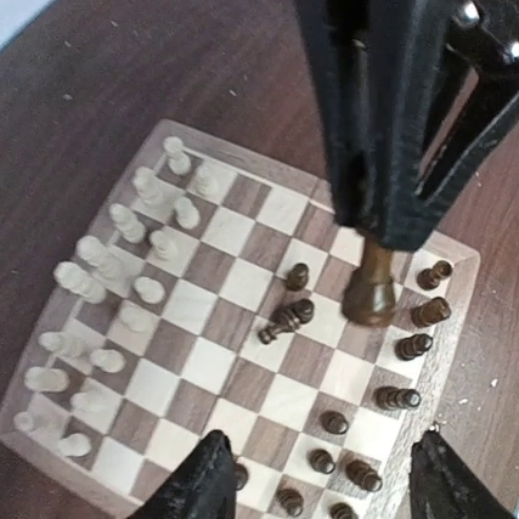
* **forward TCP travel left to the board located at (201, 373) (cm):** 13.0
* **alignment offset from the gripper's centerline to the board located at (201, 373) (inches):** 3.1 left, then 3.8 down
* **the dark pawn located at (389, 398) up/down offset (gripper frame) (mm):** 108 down
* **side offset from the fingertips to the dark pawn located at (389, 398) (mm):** 43 right
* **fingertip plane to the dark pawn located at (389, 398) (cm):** 12.1
